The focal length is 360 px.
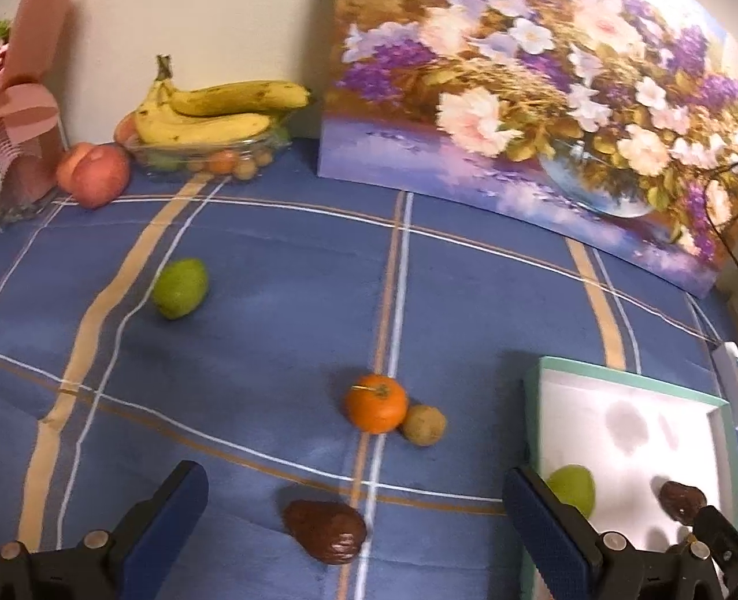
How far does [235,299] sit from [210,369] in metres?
0.059

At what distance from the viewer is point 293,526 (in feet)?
0.494

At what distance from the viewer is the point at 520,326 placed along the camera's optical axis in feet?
0.889

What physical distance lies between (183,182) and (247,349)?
246 mm

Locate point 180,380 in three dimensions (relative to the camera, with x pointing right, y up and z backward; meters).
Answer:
(-0.126, -0.050, -0.207)

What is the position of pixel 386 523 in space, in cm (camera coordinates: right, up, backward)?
(1.1, -12.5, -17.2)

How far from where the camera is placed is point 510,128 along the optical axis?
1.024 feet

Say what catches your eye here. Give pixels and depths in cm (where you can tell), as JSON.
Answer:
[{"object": "clear dish", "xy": [199, 162]}, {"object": "brownish kiwi", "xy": [422, 424], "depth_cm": 19.4}, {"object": "flower painting", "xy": [548, 97], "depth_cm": 28.3}, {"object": "green fruit", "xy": [180, 288], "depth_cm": 22.6}, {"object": "orange", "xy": [375, 404], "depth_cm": 19.2}, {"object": "dark avocado", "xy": [325, 530], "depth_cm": 14.6}]

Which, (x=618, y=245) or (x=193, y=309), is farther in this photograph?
(x=618, y=245)

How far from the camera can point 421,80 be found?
29.6 centimetres

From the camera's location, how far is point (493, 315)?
275mm

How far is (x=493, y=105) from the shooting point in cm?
30.1

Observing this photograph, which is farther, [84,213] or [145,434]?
[84,213]

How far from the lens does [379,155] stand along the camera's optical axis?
1.151ft

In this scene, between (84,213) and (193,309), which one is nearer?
(193,309)

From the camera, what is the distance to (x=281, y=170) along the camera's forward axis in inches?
14.80

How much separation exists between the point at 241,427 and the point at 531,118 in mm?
376

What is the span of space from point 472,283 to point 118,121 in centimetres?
53.7
